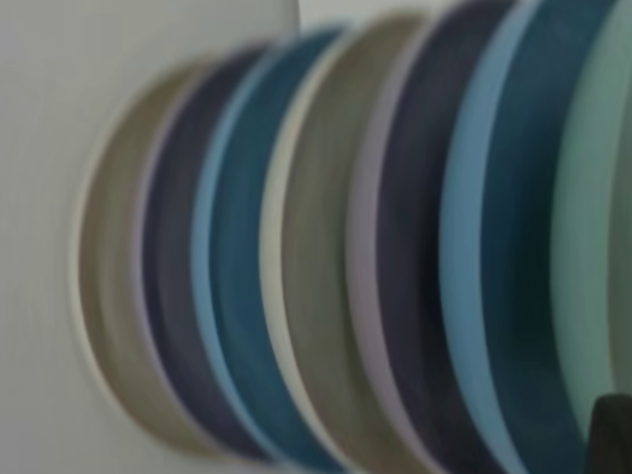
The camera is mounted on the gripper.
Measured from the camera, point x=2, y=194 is 16.0 inches away.
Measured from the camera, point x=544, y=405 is 10.9 inches away.
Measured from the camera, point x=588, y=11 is 12.2 inches away.
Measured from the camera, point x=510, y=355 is 10.6 inches away.
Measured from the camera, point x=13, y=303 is 16.1 inches away.
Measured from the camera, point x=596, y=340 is 9.4 inches away.
